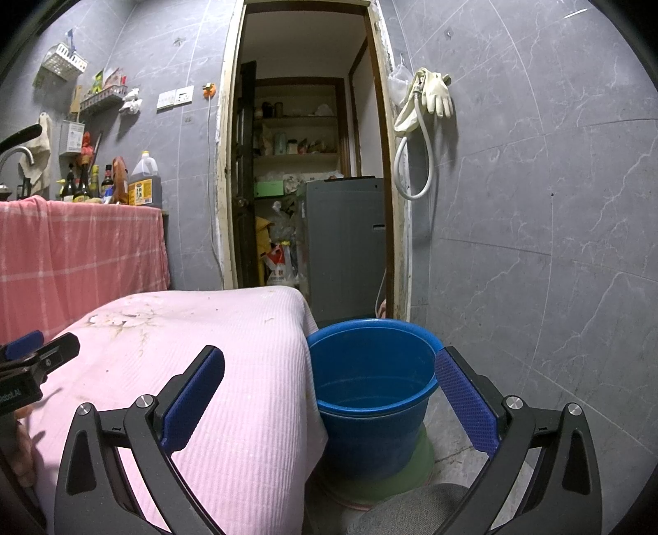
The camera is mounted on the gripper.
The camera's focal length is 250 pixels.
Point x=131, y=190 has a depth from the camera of 0.703 m.
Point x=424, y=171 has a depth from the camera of 0.933 m.
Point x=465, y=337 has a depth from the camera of 0.788 m.
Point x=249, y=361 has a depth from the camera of 0.243 m.
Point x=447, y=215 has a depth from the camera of 0.859 m.
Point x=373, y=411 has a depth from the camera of 0.281 m.
